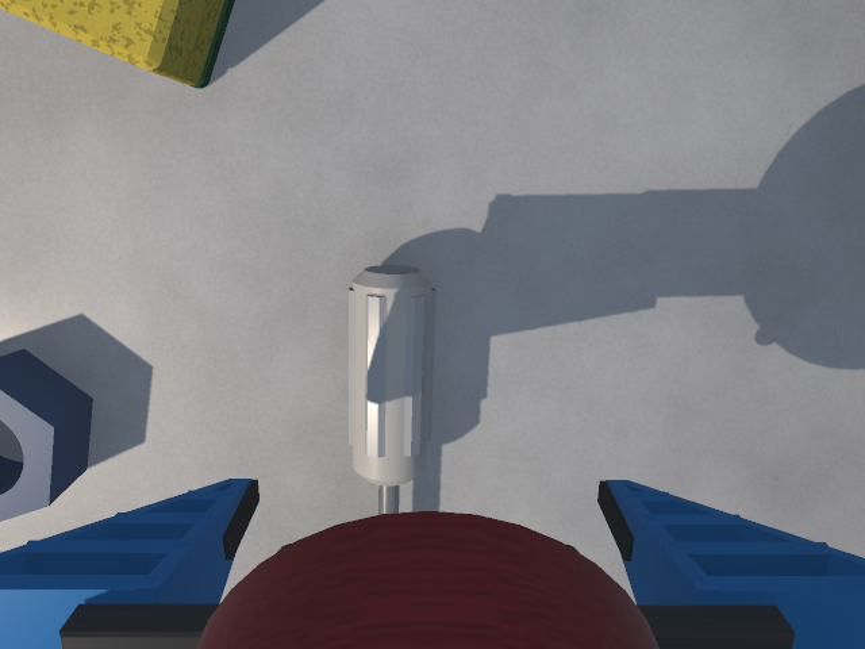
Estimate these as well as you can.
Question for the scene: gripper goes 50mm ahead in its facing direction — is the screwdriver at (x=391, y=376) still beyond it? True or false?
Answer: false
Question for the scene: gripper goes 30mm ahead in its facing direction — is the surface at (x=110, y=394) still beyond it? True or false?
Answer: true
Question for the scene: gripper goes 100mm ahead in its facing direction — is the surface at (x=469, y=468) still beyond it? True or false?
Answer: false
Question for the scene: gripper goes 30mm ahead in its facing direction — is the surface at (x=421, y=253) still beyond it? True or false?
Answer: true
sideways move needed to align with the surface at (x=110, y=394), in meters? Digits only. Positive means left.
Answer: +0.090
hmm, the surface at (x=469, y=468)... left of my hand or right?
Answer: right
